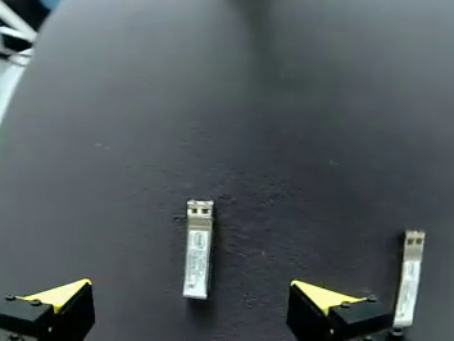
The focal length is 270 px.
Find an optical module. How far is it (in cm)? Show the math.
Position in the image: (199, 248)
Edge pixels: (196, 299), (200, 200)
Size in the image = √((200 − 196)² + (299 − 200)²) = 99 px
Actual size ≈ 5.7 cm
Distance = focal length × actual size ÷ size in the image = 270 × 5.7 ÷ 99 = 15.5 cm
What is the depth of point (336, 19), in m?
0.16
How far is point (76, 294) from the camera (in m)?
0.09
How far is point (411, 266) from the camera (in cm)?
10.7
